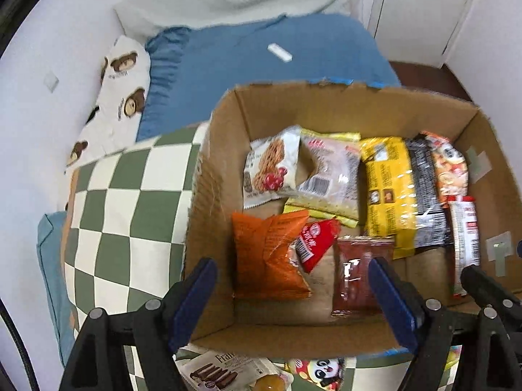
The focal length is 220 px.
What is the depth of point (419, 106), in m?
0.23
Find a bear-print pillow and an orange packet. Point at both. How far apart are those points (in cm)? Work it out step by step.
Bear-print pillow: pixel (120, 96), depth ≈ 73.9 cm
Orange packet: pixel (268, 256), depth ≈ 19.6 cm
Gap across the image ≈ 93.2 cm
Depth gap = 73.9 − 19.6 = 54.3 cm
Distance = √(gap across the image² + depth gap²) = √(93.2² + 54.3²) = 107.9 cm
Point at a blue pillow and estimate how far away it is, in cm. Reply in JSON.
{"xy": [261, 57], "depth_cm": 88.1}
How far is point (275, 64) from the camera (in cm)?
86.1
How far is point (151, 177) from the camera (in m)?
0.29
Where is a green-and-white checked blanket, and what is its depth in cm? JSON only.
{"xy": [120, 213], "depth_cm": 26.9}
